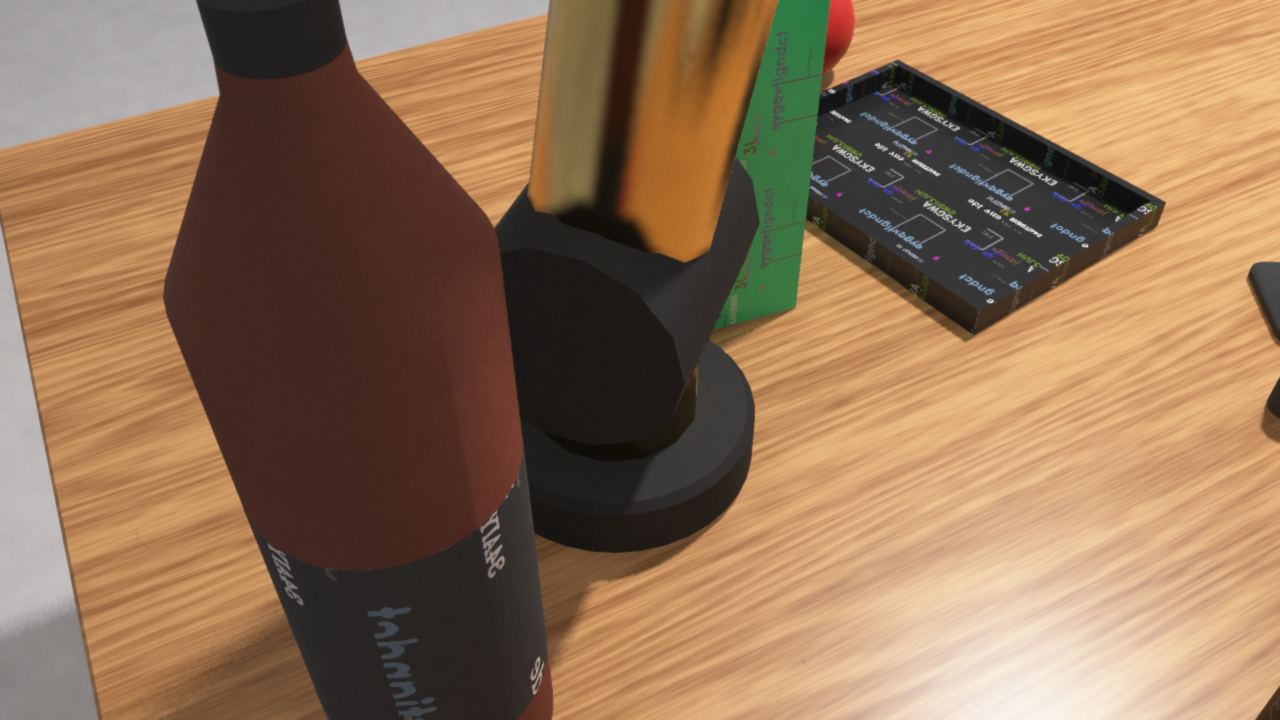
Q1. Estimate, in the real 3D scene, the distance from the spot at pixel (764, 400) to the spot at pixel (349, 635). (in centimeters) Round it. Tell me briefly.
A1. Around 29cm, point to point.

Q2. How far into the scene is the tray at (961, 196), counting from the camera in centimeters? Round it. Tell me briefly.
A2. The camera is 71cm from the tray at (961, 196).

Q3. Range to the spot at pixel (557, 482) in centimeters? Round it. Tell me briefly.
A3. Approximately 50cm.

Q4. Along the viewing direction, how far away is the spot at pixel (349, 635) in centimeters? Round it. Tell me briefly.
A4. I'd estimate 34cm.

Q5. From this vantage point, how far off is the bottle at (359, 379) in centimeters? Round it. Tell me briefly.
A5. Around 27cm.

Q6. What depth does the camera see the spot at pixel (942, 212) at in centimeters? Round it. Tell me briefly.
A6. Roughly 70cm.

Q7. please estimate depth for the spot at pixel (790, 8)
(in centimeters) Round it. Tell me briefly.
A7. Roughly 51cm.

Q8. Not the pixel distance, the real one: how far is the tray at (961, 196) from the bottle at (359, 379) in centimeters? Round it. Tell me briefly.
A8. Roughly 53cm in a straight line.

